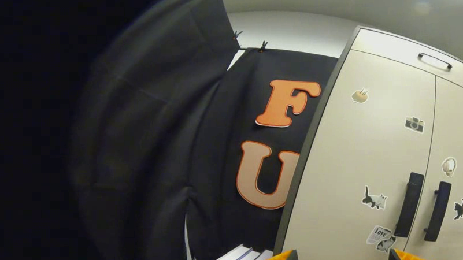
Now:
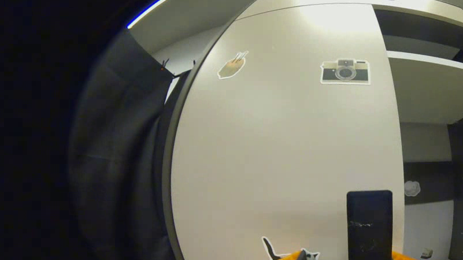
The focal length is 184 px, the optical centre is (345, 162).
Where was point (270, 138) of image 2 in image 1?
[379, 144]
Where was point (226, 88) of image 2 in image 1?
[355, 110]
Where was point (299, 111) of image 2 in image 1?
[393, 136]
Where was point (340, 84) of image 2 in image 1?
[411, 130]
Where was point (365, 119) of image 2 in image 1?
[416, 147]
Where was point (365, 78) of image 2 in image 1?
[421, 131]
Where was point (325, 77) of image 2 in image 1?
[406, 125]
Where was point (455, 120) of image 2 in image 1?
hidden
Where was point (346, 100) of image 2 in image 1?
[412, 137]
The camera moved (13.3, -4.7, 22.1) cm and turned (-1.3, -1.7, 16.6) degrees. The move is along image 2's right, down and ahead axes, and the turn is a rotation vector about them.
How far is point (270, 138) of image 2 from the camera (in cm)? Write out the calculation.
Same point in image 1: (379, 144)
Lens distortion: too large to triangulate
Estimated depth: about 15.2 cm
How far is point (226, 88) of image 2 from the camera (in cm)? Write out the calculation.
Same point in image 1: (355, 110)
Lens distortion: too large to triangulate
Estimated depth: about 16.1 cm
